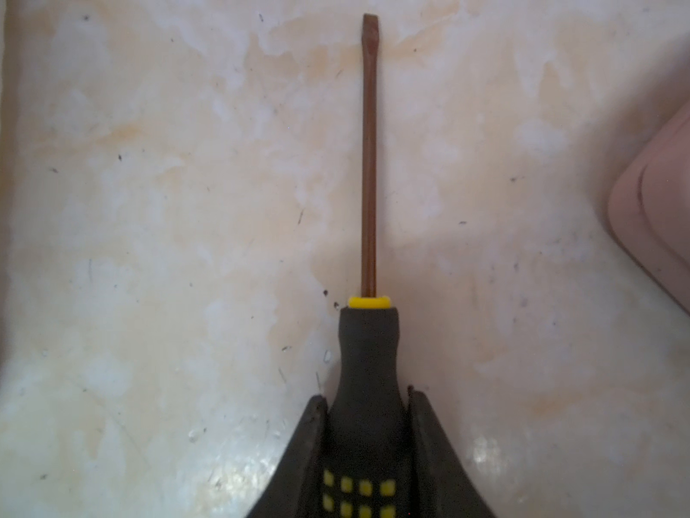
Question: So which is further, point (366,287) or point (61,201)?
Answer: point (61,201)

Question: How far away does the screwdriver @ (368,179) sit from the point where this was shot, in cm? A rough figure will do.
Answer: 10

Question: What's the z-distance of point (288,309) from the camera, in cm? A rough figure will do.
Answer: 11

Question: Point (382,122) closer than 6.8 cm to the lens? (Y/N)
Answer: N.

